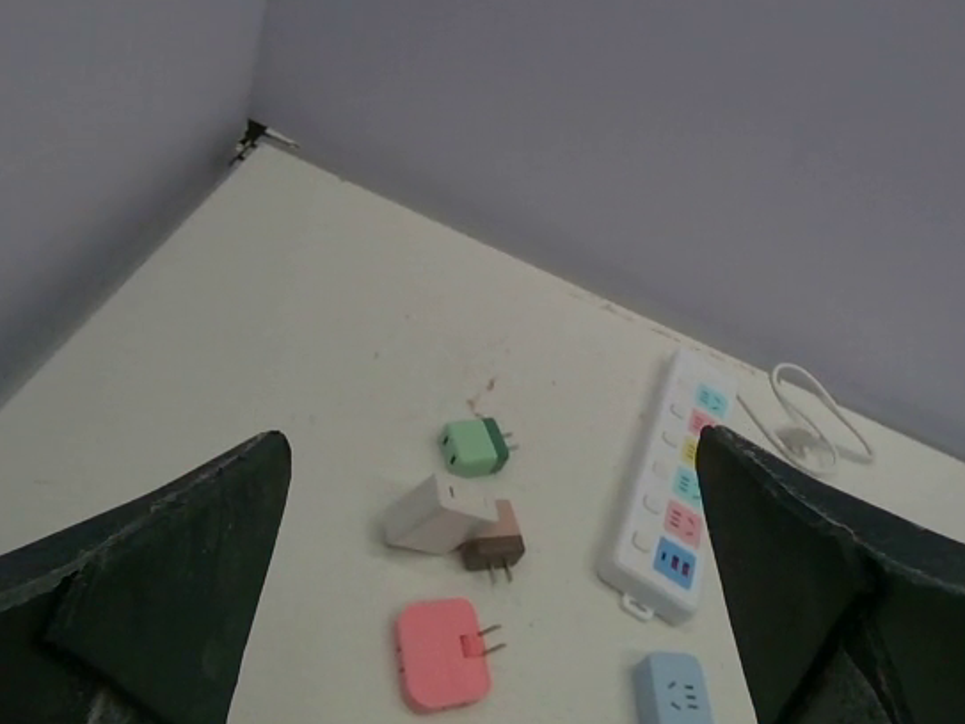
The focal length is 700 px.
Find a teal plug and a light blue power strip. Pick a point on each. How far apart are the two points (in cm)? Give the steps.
Teal plug: at (473, 445), depth ≈ 54.5 cm
Light blue power strip: at (674, 712), depth ≈ 46.0 cm
Difference across the image ≈ 21.7 cm
Depth difference = 54.5 - 46.0 = 8.5 cm
Total distance = √(difference across the image² + depth difference²) = √(21.7² + 8.5²) = 23.3 cm
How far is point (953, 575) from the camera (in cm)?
7.2
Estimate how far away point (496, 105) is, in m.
0.72
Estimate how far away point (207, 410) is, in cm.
49.8
